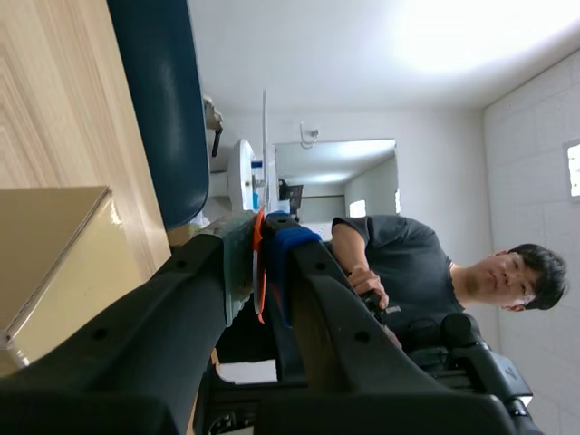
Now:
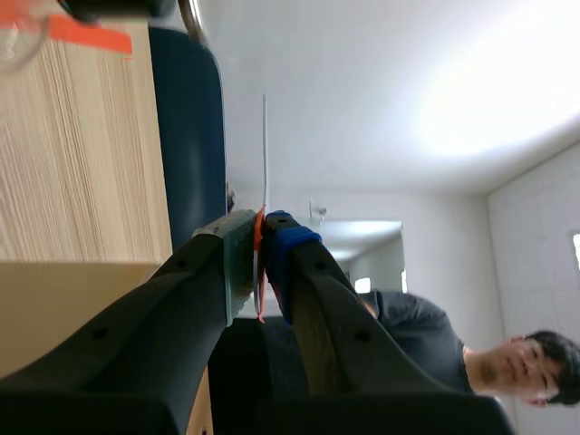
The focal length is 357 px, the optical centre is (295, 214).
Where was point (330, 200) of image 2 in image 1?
[321, 122]
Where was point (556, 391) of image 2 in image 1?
[533, 297]
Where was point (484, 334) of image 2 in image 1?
[473, 248]
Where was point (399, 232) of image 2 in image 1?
[393, 151]
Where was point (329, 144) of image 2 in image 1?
[318, 59]
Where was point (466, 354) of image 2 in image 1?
[452, 269]
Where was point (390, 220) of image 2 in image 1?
[383, 139]
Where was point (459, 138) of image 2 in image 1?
[458, 46]
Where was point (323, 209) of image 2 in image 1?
[315, 131]
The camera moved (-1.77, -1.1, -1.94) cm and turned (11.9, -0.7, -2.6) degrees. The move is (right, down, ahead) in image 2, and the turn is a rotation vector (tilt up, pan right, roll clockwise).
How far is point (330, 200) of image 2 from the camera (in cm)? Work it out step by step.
In image 1: (321, 122)
Lens distortion: small
Corrected for the turn = (321, 122) rotated by (-11.9, 0.7, 2.6) degrees = (327, 199)
Disparity in x = 327 - 330 = -3 px, too small to triangulate
Estimated depth ≈ 269.4 cm
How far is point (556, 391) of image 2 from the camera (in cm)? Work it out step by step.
In image 1: (533, 297)
Lens distortion: small
Corrected for the turn = (533, 297) rotated by (-11.9, 0.7, 2.6) degrees = (552, 394)
Disparity in x = 552 - 556 = -4 px, too small to triangulate
Estimated depth ≈ 87.3 cm
